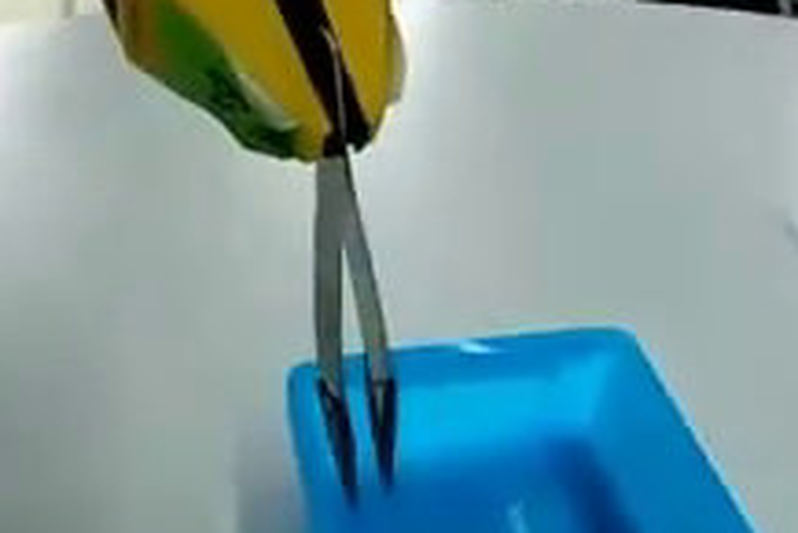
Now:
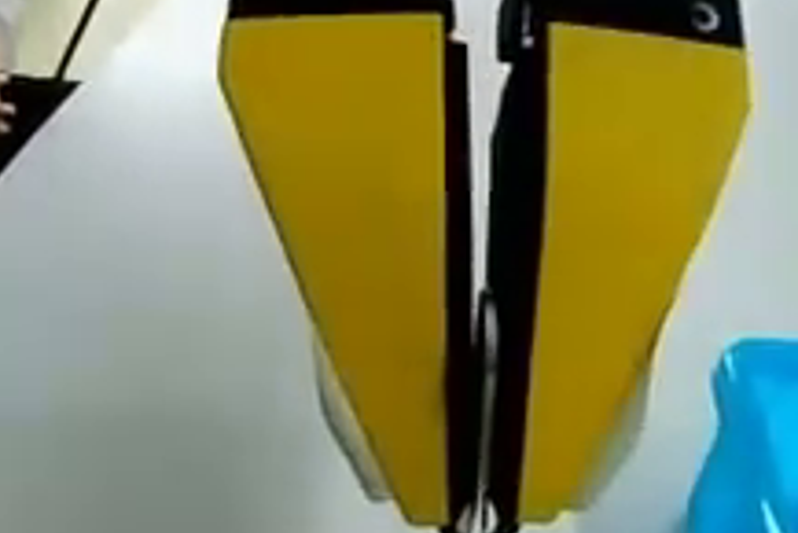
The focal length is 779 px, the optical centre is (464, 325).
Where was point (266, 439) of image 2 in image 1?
[23, 485]
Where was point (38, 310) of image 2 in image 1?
out of view
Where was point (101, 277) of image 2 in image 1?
out of view
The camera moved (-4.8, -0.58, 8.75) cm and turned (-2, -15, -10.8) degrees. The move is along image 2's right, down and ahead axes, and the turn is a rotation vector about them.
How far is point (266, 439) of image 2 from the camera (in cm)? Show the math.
Same point in image 1: (23, 485)
Lens distortion: too large to triangulate
Estimated depth ~ 20.2 cm
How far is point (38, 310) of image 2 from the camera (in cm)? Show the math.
Same point in image 1: out of view, so can't triangulate
Estimated depth ~ 23.2 cm
